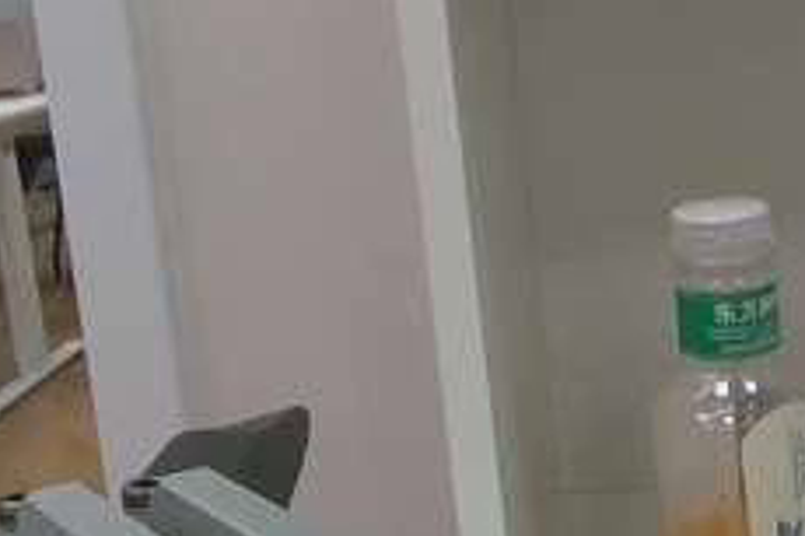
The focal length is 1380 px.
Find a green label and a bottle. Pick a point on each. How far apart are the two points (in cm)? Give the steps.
Green label: pixel (722, 327), depth ≈ 53.3 cm
Bottle: pixel (743, 485), depth ≈ 52.7 cm
Difference across the image ≈ 6.0 cm
Depth difference = 53.3 - 52.7 = 0.6 cm
Total distance = √(difference across the image² + depth difference²) = √(6.0² + 0.6²) = 6.0 cm
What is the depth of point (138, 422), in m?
0.79
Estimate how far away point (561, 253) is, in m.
0.76
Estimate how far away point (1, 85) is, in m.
4.37
